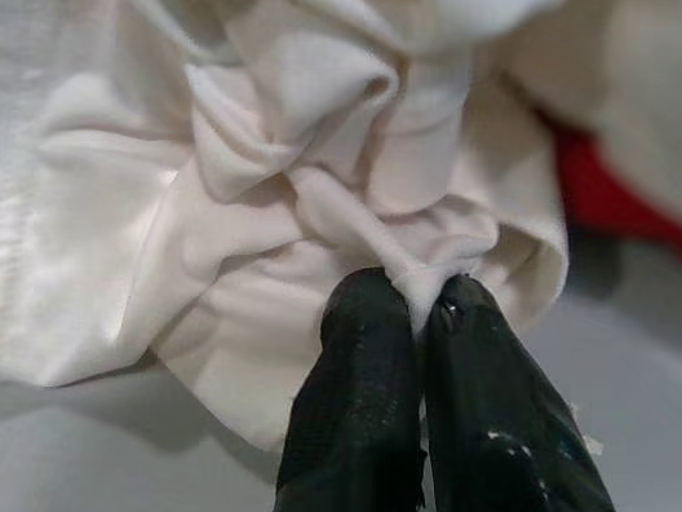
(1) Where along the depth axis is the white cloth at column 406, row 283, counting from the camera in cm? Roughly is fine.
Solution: Roughly 8 cm.
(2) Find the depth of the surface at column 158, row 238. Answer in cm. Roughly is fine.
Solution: The camera is 11 cm from the surface at column 158, row 238.
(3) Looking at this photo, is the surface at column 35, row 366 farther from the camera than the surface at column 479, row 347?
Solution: yep
